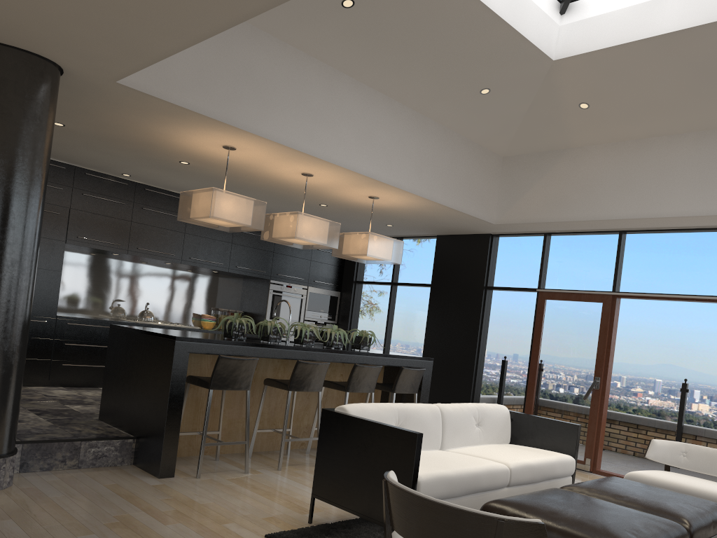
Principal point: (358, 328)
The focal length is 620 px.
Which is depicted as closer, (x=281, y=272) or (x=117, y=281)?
(x=117, y=281)

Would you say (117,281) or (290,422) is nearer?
(290,422)

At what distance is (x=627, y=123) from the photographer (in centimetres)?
614

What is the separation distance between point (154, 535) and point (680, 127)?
5.81 metres

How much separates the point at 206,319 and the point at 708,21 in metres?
6.75

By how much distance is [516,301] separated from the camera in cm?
784

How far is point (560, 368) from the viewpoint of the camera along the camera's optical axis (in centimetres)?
726

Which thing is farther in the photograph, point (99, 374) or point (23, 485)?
point (99, 374)

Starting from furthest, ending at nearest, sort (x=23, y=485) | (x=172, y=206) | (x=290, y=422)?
(x=172, y=206) > (x=290, y=422) > (x=23, y=485)

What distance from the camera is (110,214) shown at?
7275 millimetres

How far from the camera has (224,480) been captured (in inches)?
188

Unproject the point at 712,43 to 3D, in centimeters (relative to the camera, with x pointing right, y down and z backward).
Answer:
(280, -226, -489)

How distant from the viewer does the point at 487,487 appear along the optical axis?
3.93m

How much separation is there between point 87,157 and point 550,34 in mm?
4741

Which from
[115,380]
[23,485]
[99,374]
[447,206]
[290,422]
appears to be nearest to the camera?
[23,485]

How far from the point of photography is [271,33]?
4.97m

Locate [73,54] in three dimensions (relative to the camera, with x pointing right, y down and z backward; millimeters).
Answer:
(-1741, -1667, -3773)

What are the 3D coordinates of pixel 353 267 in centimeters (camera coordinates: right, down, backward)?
(-8, -97, -985)

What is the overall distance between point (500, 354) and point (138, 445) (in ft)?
15.5

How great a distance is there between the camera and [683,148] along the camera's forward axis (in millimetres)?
6000

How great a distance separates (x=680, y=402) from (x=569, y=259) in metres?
2.53

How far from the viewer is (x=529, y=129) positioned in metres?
6.75

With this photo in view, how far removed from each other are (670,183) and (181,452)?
528 cm
